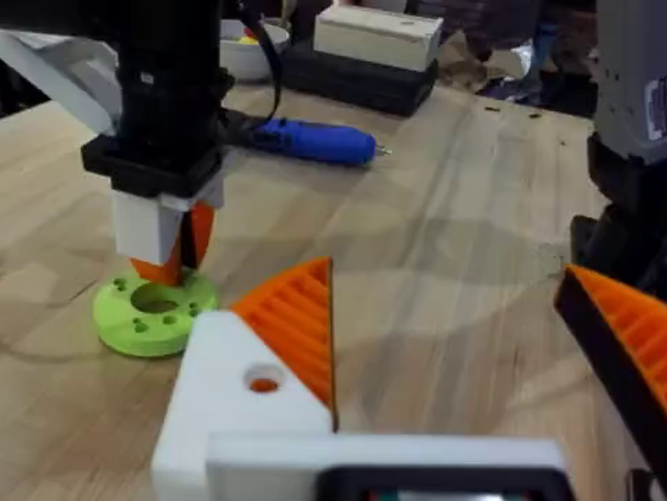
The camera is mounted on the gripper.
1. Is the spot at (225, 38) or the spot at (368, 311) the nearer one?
The spot at (368, 311)
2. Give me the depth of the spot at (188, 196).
Approx. 29.2 centimetres
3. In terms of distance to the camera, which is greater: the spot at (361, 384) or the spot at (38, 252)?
The spot at (38, 252)
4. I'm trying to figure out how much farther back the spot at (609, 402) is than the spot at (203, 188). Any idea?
Approx. 5.8 centimetres
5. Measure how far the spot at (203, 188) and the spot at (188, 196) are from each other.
Approx. 2.0 centimetres
